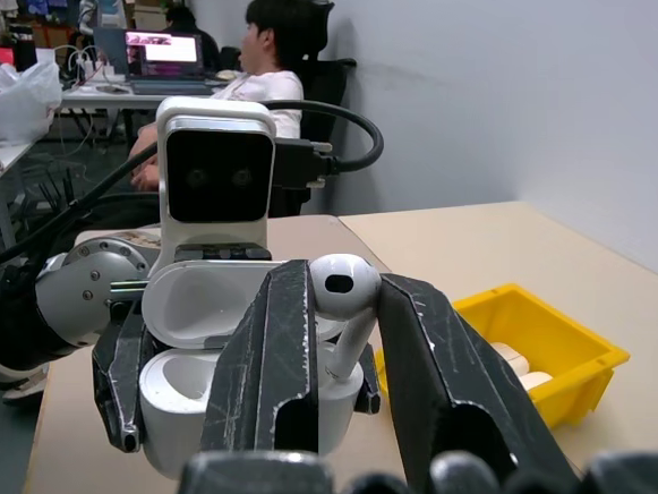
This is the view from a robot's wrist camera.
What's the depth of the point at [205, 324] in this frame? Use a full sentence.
Relative to the camera, the point at [205, 324] sits at a depth of 5.3 in.
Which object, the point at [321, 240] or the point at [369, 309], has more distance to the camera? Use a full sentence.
Depth comparison of the point at [321, 240] and the point at [369, 309]: the farther is the point at [321, 240].
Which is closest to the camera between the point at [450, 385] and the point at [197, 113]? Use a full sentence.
In the comparison between the point at [450, 385] and the point at [197, 113], the closer to the camera is the point at [450, 385].
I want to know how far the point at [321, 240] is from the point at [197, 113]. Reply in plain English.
Straight-line distance, the point at [321, 240] to the point at [197, 113]: 20.1 in.
